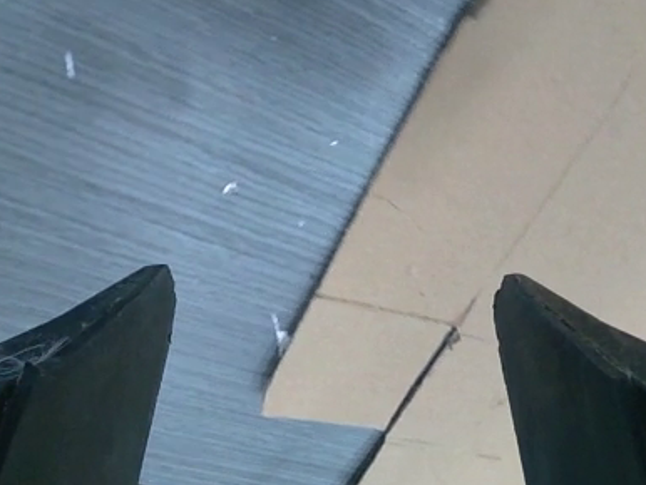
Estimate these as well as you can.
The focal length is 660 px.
Is the spot at (435, 318) nearer than 30 centimetres to the camera or not?
A) No B) Yes
B)

what is distance of the spot at (404, 72) to the camera
A) 38.9 centimetres B) 18.2 centimetres C) 8.5 centimetres D) 83.0 centimetres
B)

Estimate depth: the spot at (313, 10).
A) 16.8 centimetres B) 10.2 centimetres
A)

The spot at (285, 89) from the spot at (541, 97), distance?
A) 15.7 centimetres B) 32.4 centimetres C) 7.6 centimetres
C)

Quick one: depth of the spot at (14, 39)?
A) 35.9 centimetres B) 7.5 centimetres C) 16.4 centimetres D) 3.4 centimetres
C)

What's the distance to the spot at (541, 97) from the camera position?
A) 19.2 centimetres B) 36.2 centimetres
A)

the depth at the spot at (275, 19)?
A) 27.7 centimetres B) 45.7 centimetres C) 16.8 centimetres
C)

